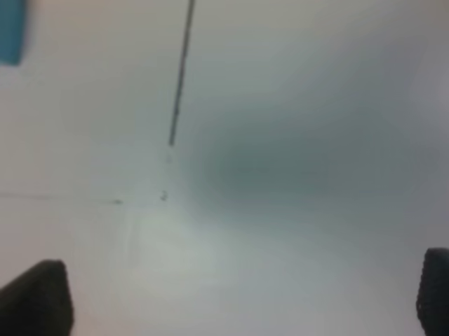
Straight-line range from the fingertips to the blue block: twenty-one centimetres.
